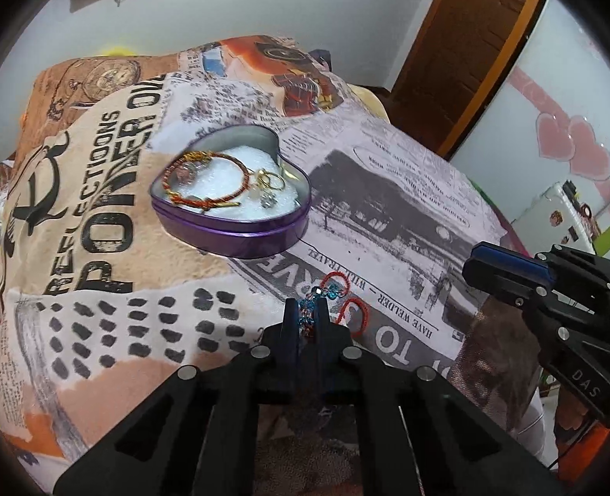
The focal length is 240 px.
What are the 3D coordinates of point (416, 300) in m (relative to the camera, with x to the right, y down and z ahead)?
(0.071, 0.034, 0.138)

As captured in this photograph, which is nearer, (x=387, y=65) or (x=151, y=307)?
(x=151, y=307)

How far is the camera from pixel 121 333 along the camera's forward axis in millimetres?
90

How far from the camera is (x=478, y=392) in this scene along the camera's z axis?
4.09 inches

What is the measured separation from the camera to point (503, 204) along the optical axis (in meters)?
0.788

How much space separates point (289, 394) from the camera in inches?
2.62

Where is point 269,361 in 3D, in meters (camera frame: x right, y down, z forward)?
(-0.012, 0.039, 0.075)

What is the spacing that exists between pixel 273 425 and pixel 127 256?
0.427ft

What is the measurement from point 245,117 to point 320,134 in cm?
7.9

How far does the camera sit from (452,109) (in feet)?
4.205

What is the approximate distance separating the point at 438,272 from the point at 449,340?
0.049 meters

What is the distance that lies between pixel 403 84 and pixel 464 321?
2138 millimetres

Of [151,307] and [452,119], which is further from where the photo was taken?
[452,119]

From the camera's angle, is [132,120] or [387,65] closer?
[132,120]

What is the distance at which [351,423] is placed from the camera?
9.5 centimetres

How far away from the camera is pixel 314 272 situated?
0.140 metres

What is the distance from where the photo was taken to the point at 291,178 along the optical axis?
150mm

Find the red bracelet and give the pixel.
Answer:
(330, 293)
